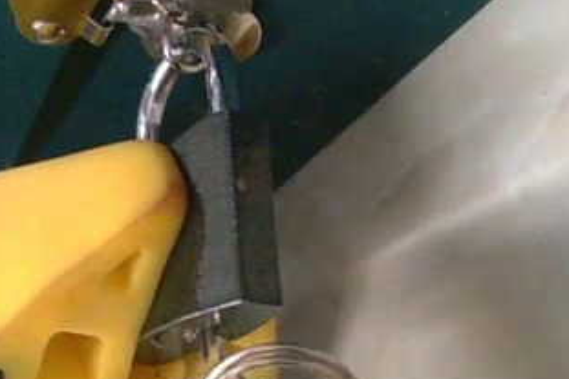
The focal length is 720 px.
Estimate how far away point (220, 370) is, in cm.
10.4
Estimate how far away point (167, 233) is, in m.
0.099
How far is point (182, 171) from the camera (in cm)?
10.3
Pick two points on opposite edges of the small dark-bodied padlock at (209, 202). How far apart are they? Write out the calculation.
Real size ≈ 4.4 cm
Edges: (209, 48), (209, 334)
Apparent size = 334 - 48 = 286 px
